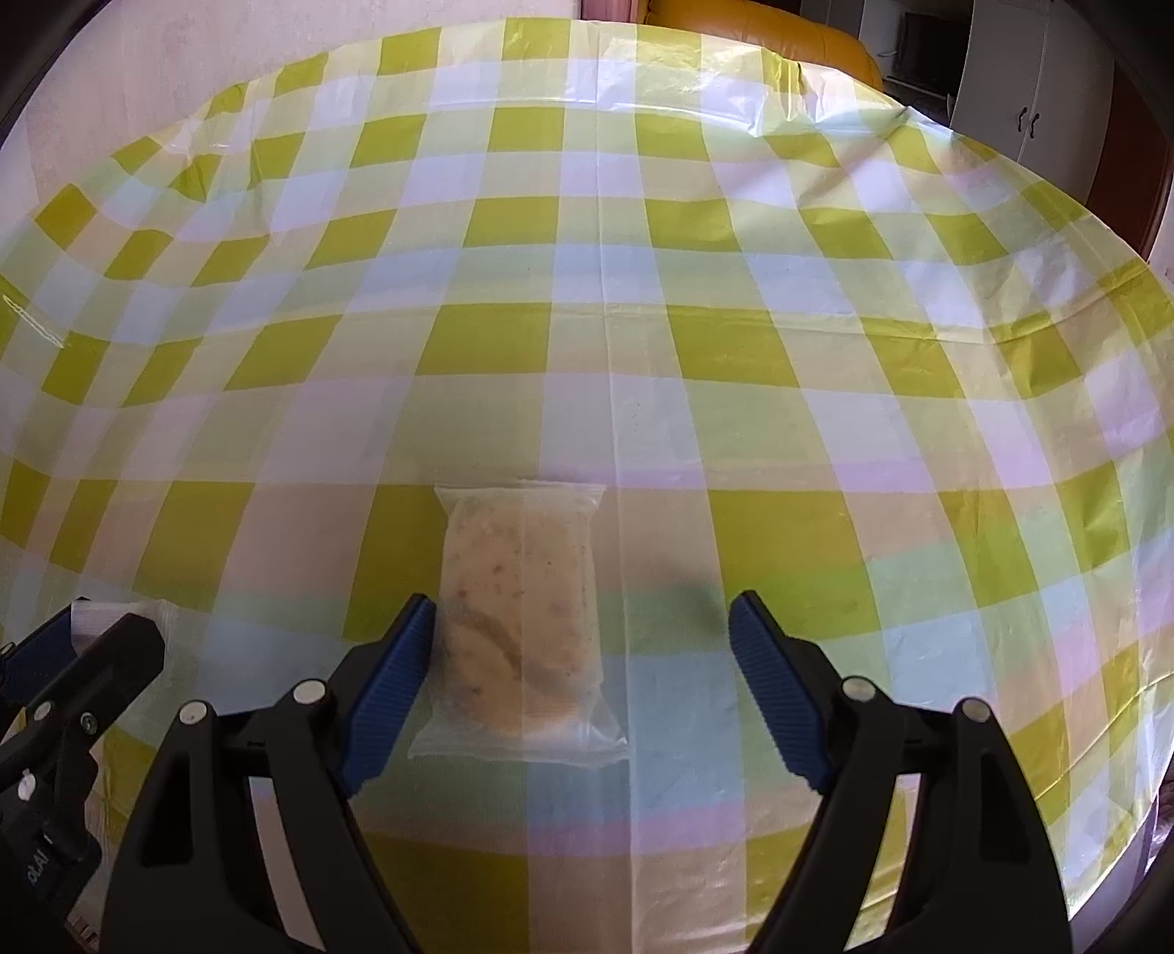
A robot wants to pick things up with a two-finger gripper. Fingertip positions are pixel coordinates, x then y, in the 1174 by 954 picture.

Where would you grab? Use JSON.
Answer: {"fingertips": [[409, 620], [635, 609]]}

